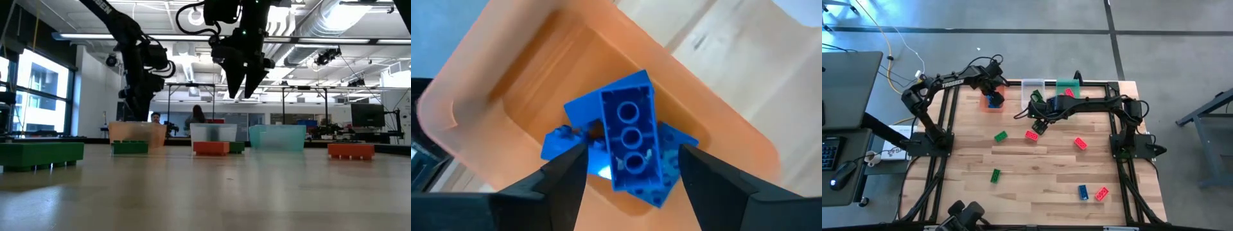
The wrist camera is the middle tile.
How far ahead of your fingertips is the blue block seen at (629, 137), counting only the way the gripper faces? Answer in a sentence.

Only counting the approach direction, the blue block seen at (629, 137) is forward of the fingertip plane by 0.8 inches.

